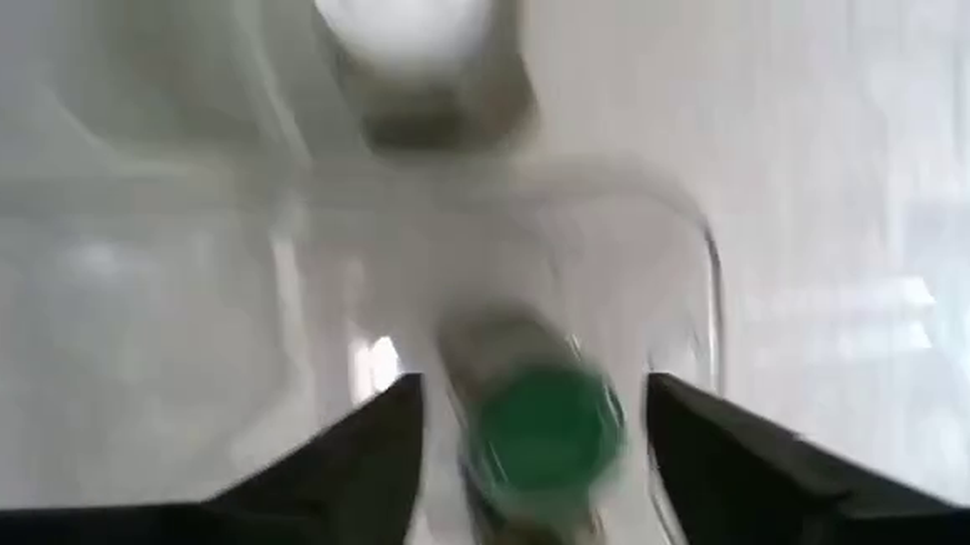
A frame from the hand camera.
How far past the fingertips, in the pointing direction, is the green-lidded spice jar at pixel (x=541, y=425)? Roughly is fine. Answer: 3 cm.
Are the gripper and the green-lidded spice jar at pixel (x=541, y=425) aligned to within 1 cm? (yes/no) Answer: No.
